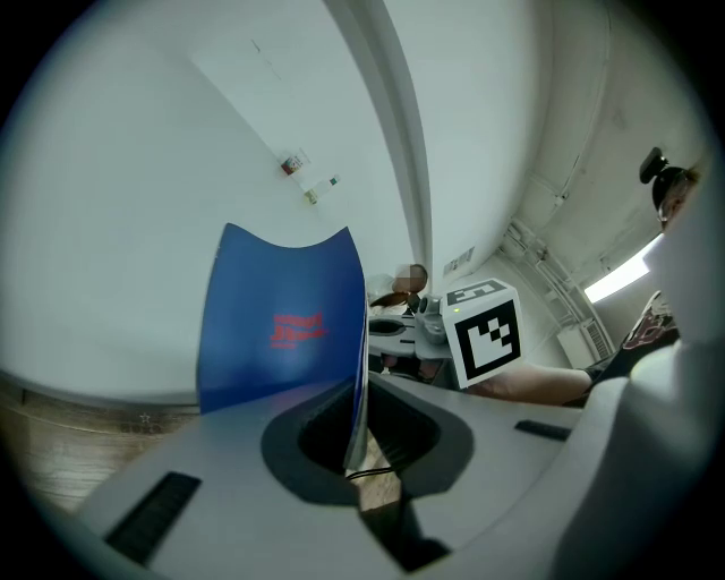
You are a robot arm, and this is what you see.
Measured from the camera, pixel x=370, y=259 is 5 feet away.
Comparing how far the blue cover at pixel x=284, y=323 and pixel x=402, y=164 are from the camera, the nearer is the blue cover at pixel x=284, y=323.
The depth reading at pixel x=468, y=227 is 5 feet.
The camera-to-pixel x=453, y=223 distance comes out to 5 feet.
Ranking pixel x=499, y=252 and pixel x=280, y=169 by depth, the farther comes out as pixel x=499, y=252.
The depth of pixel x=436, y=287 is 9 feet.
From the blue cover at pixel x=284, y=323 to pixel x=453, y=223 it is 6 feet.
